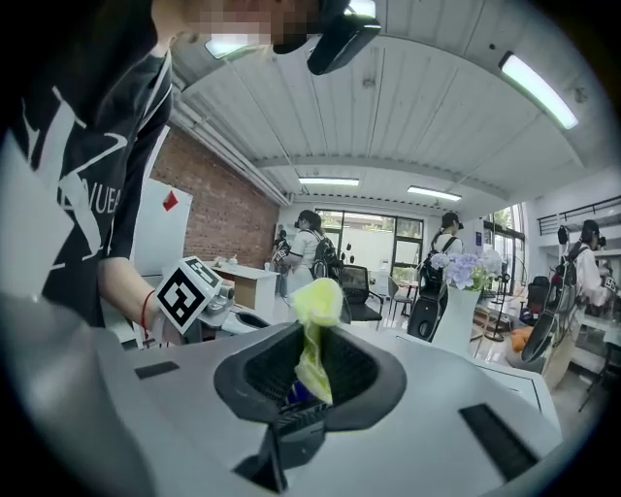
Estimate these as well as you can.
Please report the distance between the lens and the surface at (296, 201). Answer: 4.39 m
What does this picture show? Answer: It is a fisheye view of a bright indoor workspace where several people wearing gear stand around, with a gripper holding a piece of soft material in the foreground.
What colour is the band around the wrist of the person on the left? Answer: The wristband is red.
Is the surface at (316, 159) more than 5.5 m from where the picture was taken? Write 1 for yes and 0 for no. Answer: 0
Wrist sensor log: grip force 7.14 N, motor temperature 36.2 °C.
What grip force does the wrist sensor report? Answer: The reported grip force is 7.14 N.
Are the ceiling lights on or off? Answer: They are on.
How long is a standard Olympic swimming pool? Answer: A standard Olympic swimming pool is 50 metres long.
Does the cloth at (312, 335) appear closer to the camera than the surface at (345, 222) in this picture? Write 1 for yes and 0 for no. Answer: 1
Quick one: depth of the surface at (240, 174)? Answer: 2.67 m
